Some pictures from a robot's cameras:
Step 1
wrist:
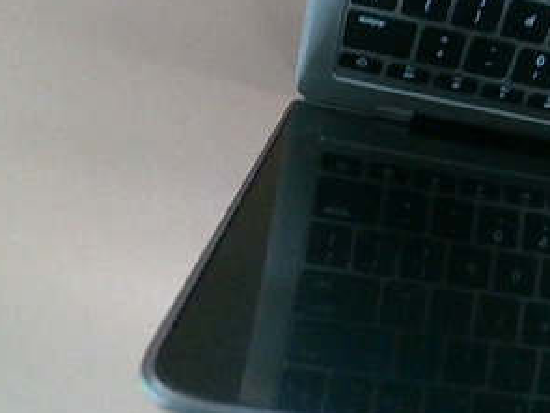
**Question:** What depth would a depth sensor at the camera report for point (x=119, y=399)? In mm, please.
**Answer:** 449

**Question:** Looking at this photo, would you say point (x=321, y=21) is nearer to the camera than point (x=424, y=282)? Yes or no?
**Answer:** no

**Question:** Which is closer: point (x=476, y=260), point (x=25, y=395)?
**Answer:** point (x=476, y=260)

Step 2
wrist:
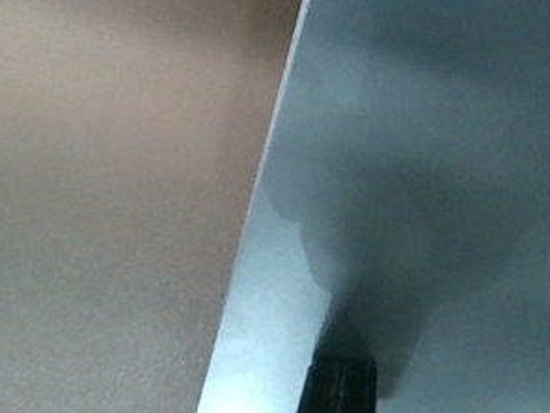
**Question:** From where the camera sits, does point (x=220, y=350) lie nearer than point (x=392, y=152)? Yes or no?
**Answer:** no

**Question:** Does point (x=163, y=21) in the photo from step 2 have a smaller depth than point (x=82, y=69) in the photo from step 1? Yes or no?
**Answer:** yes

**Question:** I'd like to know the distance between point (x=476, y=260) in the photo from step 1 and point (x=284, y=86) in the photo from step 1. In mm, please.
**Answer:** 118

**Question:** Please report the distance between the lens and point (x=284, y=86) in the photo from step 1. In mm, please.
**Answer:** 292

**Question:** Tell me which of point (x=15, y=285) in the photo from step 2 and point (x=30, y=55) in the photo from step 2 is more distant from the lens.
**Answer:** point (x=15, y=285) in the photo from step 2

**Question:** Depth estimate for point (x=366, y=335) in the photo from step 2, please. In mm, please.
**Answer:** 160

